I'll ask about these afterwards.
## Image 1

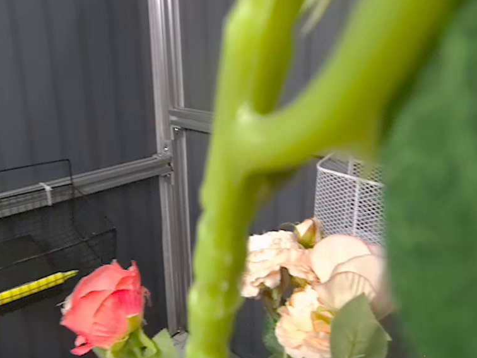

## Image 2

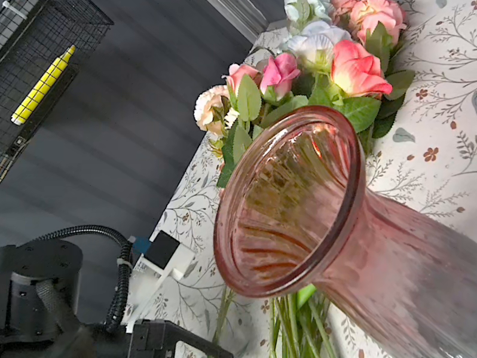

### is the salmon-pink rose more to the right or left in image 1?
Left

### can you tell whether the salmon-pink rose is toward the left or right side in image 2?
Right

